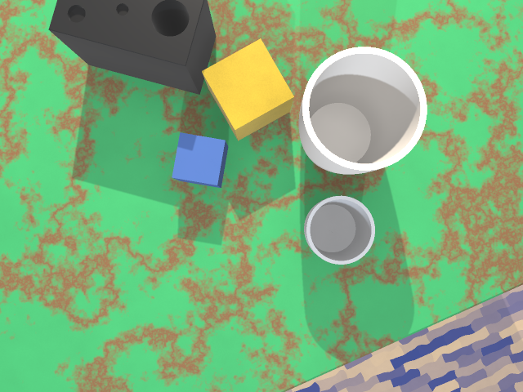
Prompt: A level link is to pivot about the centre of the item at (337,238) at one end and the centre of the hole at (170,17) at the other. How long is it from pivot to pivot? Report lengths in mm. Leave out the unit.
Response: 185

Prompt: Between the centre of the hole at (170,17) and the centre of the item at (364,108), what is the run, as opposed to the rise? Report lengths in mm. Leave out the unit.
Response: 141

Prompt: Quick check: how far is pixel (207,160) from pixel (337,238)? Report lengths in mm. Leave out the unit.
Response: 121

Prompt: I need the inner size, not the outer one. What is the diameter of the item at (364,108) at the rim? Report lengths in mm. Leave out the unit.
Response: 68

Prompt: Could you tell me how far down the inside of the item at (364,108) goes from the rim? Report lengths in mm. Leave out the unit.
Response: 95

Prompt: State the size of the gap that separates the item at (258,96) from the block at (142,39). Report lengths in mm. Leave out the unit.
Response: 6

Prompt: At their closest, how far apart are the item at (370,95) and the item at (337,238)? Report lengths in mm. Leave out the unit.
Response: 16

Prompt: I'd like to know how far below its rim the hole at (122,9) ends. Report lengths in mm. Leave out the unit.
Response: 3

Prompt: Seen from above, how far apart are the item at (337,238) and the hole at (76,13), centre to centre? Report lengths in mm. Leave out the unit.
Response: 232

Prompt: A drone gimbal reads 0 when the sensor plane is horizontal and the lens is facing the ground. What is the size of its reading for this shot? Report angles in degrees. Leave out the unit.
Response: 2

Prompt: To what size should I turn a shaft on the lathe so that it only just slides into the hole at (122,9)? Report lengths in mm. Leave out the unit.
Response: 8

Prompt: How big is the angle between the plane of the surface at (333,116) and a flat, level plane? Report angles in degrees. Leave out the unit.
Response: 0

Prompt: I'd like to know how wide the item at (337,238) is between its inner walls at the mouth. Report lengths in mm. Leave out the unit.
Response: 44

